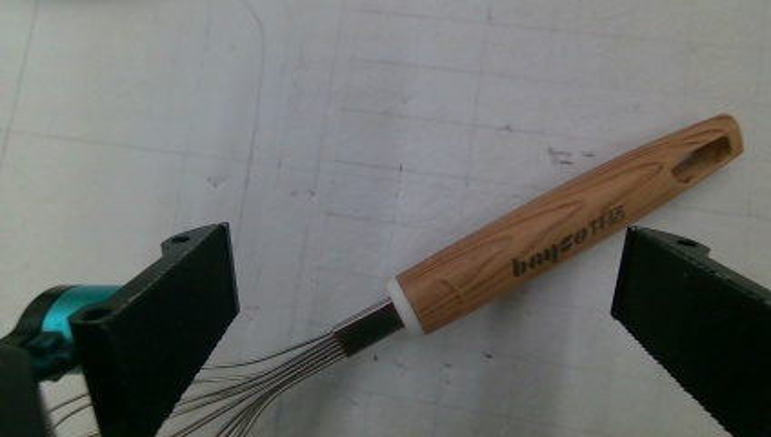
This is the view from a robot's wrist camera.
### what depth is the light wooden handle at
Give it in inches. A rough figure will do.
about 5 inches

### In this image, is the light wooden handle narrower than 1.2 inches?
yes

### The light wooden handle: how long? Give it in inches. A rough figure will do.
about 5 inches

